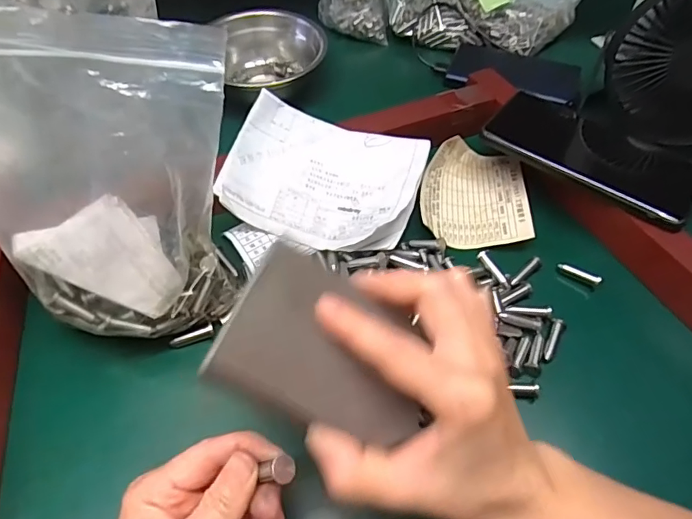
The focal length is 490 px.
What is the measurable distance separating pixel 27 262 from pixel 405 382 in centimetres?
23.4

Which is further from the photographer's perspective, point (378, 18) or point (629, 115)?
point (378, 18)

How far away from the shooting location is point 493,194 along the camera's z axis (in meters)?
0.417

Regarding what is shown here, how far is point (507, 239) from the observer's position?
0.380 meters

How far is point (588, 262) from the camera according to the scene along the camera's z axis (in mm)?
385

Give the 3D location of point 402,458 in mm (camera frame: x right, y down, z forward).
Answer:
(24, 84, 208)

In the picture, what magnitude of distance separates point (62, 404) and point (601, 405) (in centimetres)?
39.3

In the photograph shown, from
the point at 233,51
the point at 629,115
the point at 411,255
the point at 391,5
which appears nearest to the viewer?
the point at 411,255

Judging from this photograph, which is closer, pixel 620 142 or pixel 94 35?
pixel 94 35

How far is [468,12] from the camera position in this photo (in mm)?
537

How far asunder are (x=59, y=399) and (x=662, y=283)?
0.413 m

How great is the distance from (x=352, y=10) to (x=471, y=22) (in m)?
0.130

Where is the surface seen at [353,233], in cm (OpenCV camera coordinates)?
(0.6, -2.0, 36.8)

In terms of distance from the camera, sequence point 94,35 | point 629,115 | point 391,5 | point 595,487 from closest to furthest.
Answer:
point 94,35, point 595,487, point 629,115, point 391,5

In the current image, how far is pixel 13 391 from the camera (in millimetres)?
315

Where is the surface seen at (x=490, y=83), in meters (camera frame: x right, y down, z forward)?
(0.133, -0.162, 0.453)

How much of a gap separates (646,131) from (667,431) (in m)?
0.247

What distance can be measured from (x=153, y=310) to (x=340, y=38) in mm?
409

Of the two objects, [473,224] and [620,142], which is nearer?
[473,224]

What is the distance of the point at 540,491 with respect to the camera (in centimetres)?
21.7

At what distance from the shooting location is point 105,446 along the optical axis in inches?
11.83

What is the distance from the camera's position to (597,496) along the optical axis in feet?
0.731

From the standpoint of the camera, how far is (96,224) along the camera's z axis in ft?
0.920
